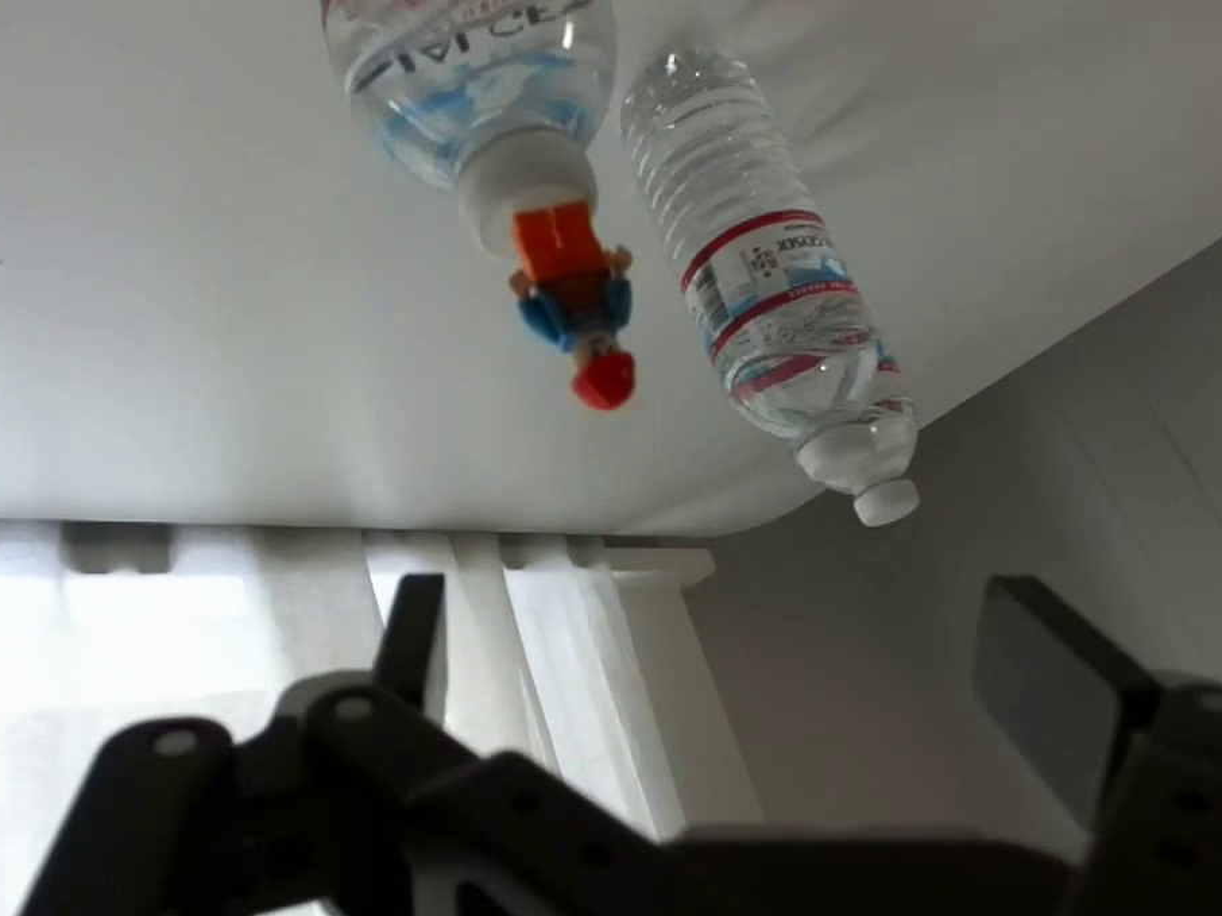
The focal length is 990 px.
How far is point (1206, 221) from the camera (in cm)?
67.8
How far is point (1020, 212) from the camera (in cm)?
60.8
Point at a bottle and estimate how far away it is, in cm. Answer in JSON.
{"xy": [808, 373], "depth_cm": 37.3}
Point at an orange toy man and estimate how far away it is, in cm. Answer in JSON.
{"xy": [568, 285], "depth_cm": 18.7}
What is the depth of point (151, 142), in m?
0.40
